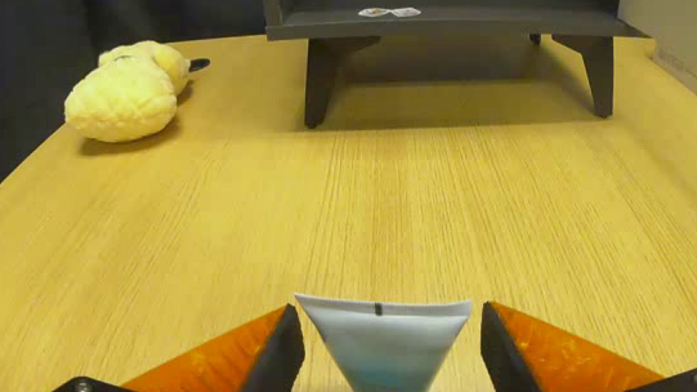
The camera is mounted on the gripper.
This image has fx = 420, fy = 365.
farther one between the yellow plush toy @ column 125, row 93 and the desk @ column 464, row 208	the yellow plush toy
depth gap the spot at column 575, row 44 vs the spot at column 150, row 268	7.9 centimeters
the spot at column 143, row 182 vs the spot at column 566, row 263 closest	the spot at column 566, row 263
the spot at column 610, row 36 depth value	33.2 centimeters
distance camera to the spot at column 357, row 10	35.2 centimeters
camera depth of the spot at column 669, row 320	19.5 centimeters
